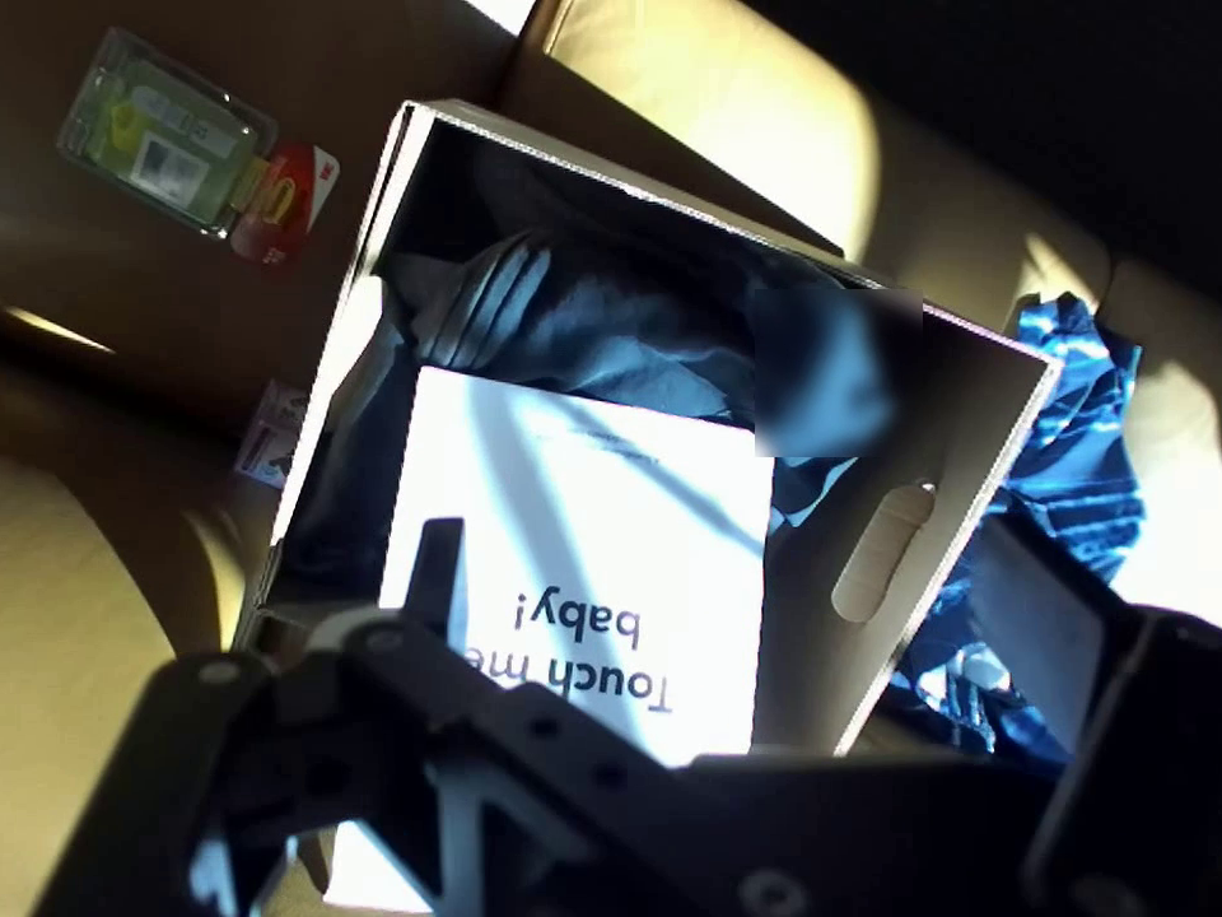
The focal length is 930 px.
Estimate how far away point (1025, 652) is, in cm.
14.4
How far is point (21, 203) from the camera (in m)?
0.687
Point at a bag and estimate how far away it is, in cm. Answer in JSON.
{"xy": [1078, 451], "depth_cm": 87.9}
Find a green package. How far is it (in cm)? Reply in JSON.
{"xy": [172, 134], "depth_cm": 68.2}
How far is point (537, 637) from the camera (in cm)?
54.6
